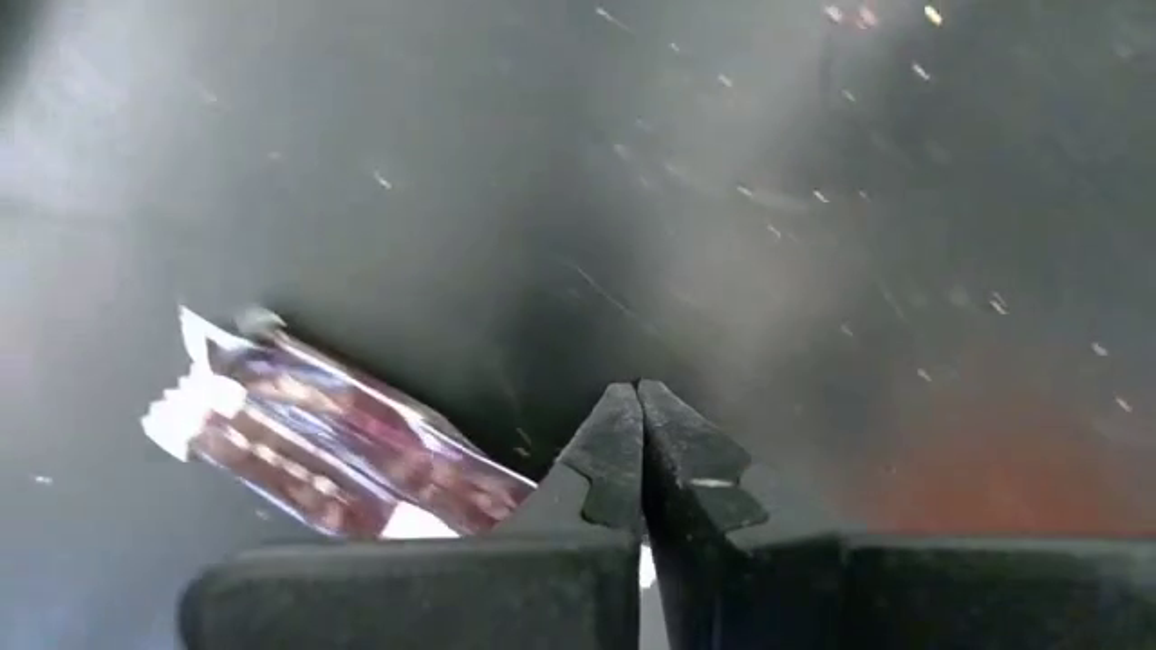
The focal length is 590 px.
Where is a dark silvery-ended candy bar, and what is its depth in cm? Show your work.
Location: (351, 454)
Edges: (296, 517), (369, 377)
Apparent size = √((369 - 296)² + (517 - 377)²) = 158 px
Real size ≈ 2.8 cm
Depth = focal length · real size / apparent size = 590 · 2.8 / 158 = 10.5 cm
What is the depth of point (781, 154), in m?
0.10
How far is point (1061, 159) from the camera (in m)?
0.10
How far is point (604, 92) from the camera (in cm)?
9.5
